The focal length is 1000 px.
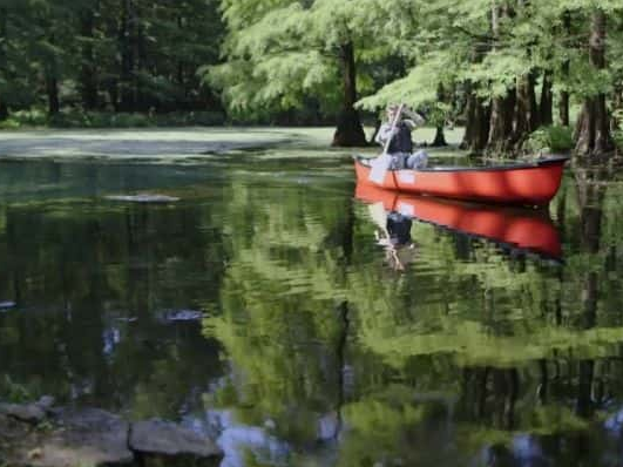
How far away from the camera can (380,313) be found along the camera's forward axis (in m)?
8.98

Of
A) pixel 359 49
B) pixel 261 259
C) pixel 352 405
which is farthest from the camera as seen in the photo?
pixel 359 49

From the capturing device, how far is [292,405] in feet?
21.3

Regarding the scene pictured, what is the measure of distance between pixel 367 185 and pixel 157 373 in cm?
1338

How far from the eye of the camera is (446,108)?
2739 centimetres

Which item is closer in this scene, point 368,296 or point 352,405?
point 352,405

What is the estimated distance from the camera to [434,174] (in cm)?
1757

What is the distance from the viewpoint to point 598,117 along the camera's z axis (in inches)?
963

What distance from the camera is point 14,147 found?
35791 mm

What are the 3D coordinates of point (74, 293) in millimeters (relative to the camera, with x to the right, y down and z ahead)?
(-2333, 595, 9993)

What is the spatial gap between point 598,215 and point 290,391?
10.5 meters

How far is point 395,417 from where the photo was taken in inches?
244

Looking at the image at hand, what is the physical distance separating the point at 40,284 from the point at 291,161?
19588mm

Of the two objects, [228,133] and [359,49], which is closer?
[359,49]

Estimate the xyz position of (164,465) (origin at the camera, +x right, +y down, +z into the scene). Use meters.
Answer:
(-0.74, 1.17, 5.09)

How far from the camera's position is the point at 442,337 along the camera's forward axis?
26.7 feet

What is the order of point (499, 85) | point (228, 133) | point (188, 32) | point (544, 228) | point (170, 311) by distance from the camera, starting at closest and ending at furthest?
point (170, 311)
point (544, 228)
point (499, 85)
point (228, 133)
point (188, 32)

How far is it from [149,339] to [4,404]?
7.70ft

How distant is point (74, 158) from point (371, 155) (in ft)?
29.9

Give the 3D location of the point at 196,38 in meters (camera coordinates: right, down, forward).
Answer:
(-7.13, -12.13, 62.39)

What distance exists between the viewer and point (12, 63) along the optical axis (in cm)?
5189

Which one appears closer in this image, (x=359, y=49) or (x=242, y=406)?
(x=242, y=406)

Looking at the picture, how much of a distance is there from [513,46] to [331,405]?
62.1ft
